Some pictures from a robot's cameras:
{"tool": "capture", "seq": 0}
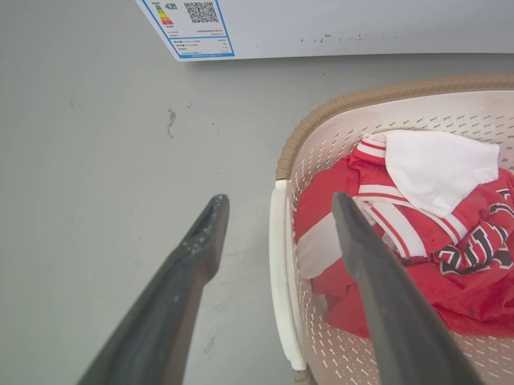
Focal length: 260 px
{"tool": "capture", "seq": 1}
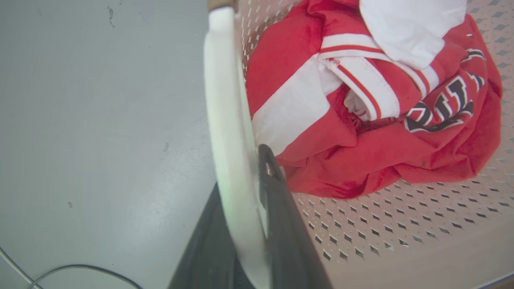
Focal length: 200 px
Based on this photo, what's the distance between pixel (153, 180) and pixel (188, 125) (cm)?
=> 13.5
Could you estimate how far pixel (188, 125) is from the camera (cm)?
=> 36.5
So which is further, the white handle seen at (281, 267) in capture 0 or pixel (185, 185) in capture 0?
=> pixel (185, 185) in capture 0
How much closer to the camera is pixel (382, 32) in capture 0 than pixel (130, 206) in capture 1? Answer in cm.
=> 9.3
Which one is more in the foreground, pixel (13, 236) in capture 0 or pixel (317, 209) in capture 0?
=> pixel (317, 209) in capture 0
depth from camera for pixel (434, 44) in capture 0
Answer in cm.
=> 29.5
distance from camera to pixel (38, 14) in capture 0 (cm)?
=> 49.2
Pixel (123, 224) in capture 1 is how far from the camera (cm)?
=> 37.3
